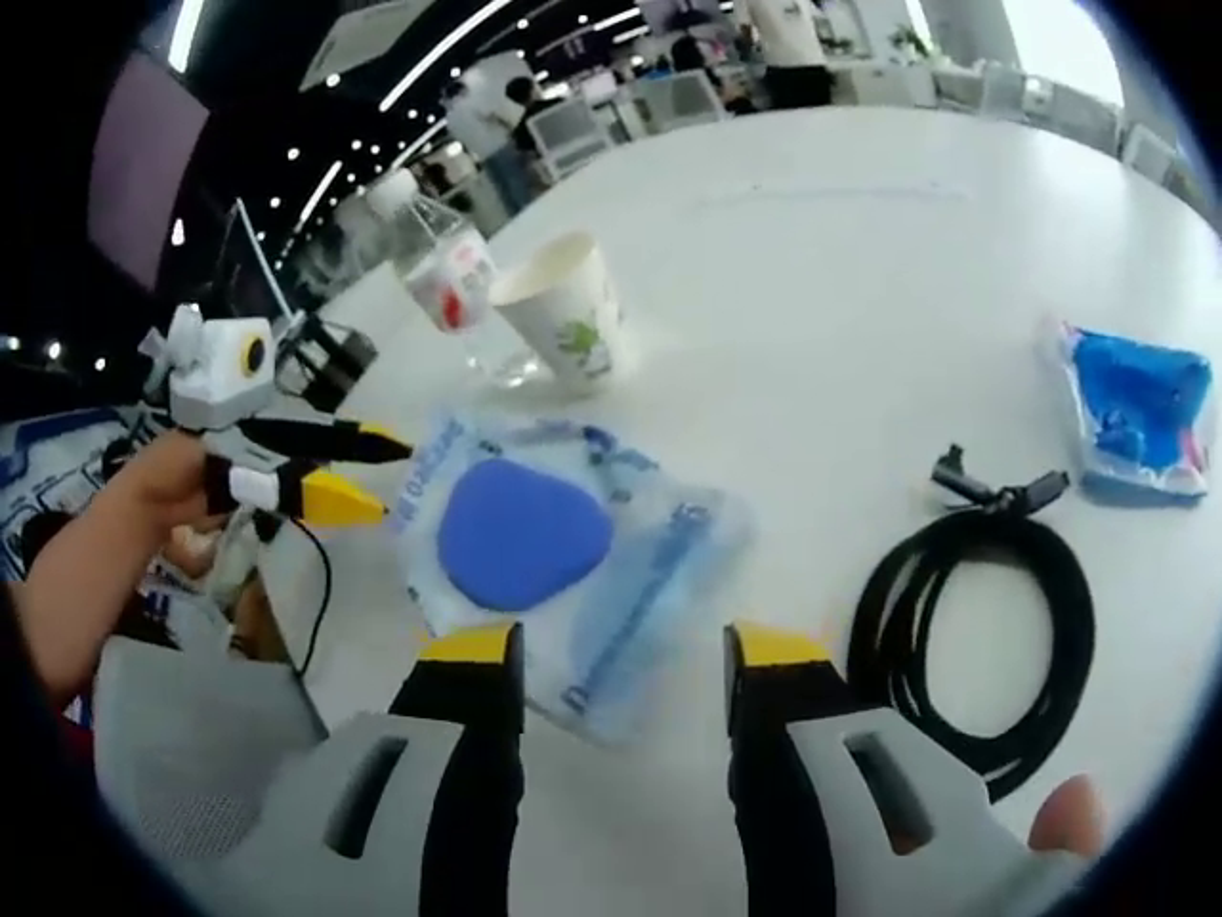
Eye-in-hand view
A gripper closing on the white paper cup needs an opening of about 0.053 meters.
The 3D distance between the blue tissue pack seen at 541,524 and the white paper cup seen at 558,297 comes to 0.109 meters.
From where the picture was taken, the white paper cup is about 0.186 meters away.
